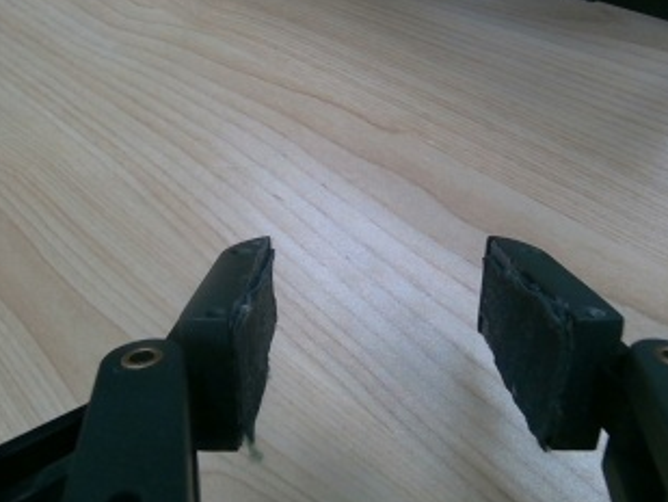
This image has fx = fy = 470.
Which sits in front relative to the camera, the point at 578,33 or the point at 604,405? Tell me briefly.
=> The point at 604,405 sits closer.
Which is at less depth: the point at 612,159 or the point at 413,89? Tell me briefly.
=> The point at 612,159 is closest.
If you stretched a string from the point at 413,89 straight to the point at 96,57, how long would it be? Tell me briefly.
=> That's roughly 15.8 cm.
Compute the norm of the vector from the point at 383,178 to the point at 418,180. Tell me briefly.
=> It's about 1.2 cm.
